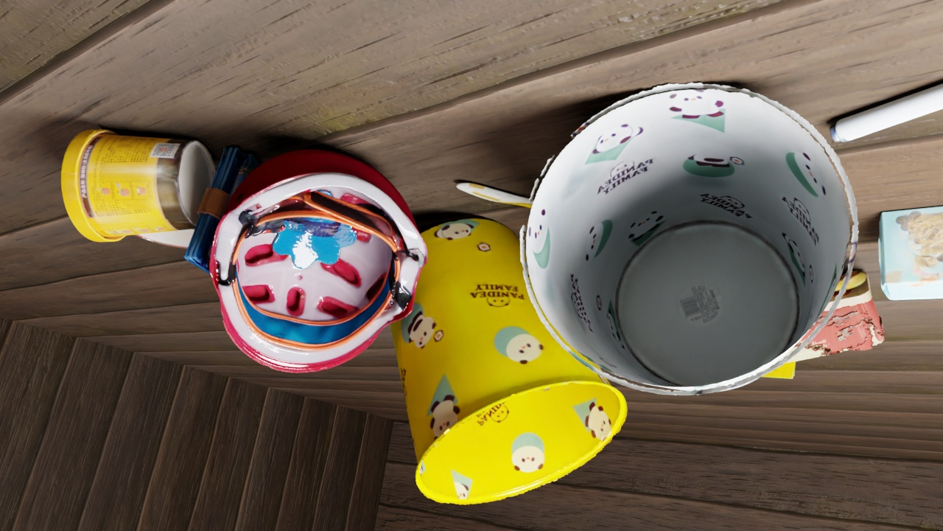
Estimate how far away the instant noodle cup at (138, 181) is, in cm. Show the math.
Endpoints: (61, 175), (214, 175)
True span ≈ 16.2 cm
Span in the image = 214 - 61 = 153 px
Focal length ≈ 680 px
Distance = focal length · true span / span in the image = 680 · 16.2 / 153 = 72.0 cm
